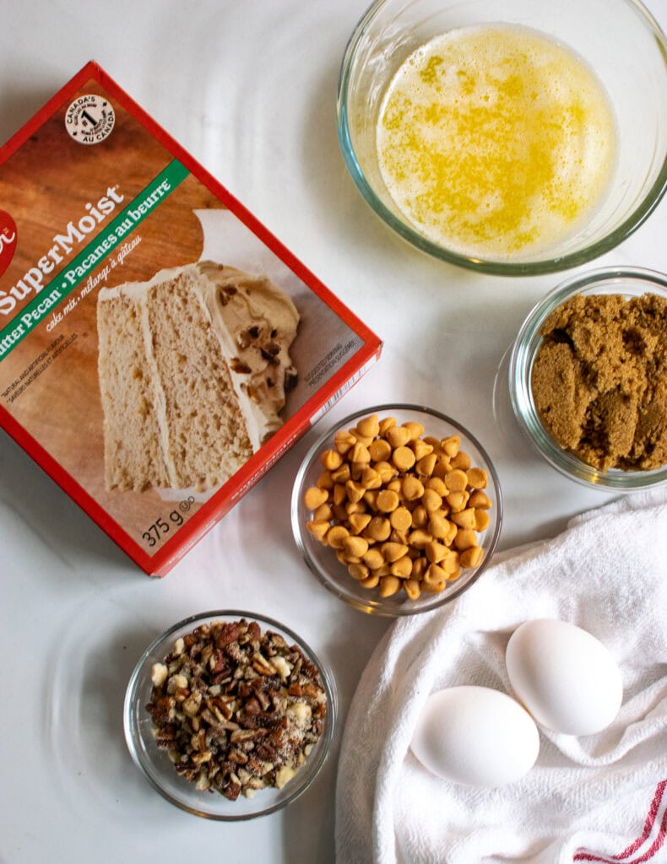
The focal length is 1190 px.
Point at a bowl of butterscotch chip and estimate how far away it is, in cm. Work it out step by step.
Position in the image: (397, 510)
Edges: (362, 610), (431, 409)
Size in pixels = sqrt((431 - 362)^2 + (610 - 409)^2) = 213 px
Actual size ≈ 9.2 cm
Distance = focal length * actual size / size in pixels = 1190 * 9.2 / 213 = 51.4 cm
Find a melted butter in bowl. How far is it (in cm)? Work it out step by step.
Position in the image: (496, 141)
Edges: (383, 99), (608, 184)
Size in pixels = sqrt((608 - 383)^2 + (184 - 99)^2) = 241 px
Actual size ≈ 11.0 cm
Distance = focal length * actual size / size in pixels = 1190 * 11.0 / 241 = 54.3 cm
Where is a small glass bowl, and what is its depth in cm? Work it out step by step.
Position in the image: (328, 554)
Edges: (333, 592), (458, 423)
Size in pixels = sqrt((458 - 333)^2 + (592 - 423)^2) = 210 px
Actual size ≈ 9.4 cm
Distance = focal length * actual size / size in pixels = 1190 * 9.4 / 210 = 53.3 cm
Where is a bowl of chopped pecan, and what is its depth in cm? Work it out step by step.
Position in the image: (230, 715)
Edges: (127, 692), (331, 737)
Size in pixels = sqrt((331 - 127)^2 + (737 - 692)^2) = 209 px
Actual size ≈ 9.1 cm
Distance = focal length * actual size / size in pixels = 1190 * 9.1 / 209 = 51.8 cm
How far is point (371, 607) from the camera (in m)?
0.53
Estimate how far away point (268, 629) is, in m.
0.54
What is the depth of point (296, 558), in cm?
54.9
